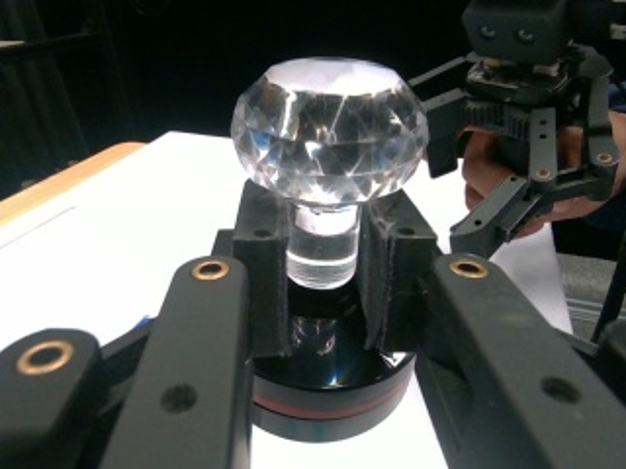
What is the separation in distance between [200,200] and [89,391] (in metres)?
0.394

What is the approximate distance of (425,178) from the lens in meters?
0.468

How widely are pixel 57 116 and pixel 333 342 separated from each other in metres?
2.193

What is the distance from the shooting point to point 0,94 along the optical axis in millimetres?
1639

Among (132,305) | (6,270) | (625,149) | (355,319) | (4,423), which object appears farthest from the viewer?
(6,270)

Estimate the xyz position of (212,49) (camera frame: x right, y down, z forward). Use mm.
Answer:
(-268, -492, 1110)

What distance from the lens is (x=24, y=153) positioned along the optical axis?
69.53 inches

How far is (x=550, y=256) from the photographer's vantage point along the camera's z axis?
34.5 centimetres

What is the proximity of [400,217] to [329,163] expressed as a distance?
0.83 inches

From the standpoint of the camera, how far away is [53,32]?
1.148 metres

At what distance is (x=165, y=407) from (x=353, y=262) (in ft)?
0.227

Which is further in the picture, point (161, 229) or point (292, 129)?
point (161, 229)

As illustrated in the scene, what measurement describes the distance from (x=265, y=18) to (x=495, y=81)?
94.3 centimetres

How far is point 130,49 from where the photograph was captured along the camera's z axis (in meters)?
1.204

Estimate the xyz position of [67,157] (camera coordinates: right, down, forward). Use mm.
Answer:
(-1171, -369, 1958)

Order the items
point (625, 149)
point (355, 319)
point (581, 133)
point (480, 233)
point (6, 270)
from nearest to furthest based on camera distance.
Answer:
point (355, 319), point (480, 233), point (581, 133), point (625, 149), point (6, 270)

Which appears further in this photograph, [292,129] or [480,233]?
[480,233]

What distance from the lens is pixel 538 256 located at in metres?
0.345

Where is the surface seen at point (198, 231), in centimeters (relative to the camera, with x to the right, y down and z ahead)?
(-10.5, -0.3, 38.5)

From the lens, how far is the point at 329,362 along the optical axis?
0.326 ft

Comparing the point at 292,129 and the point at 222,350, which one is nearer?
the point at 222,350

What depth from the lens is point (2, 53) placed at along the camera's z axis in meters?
0.992
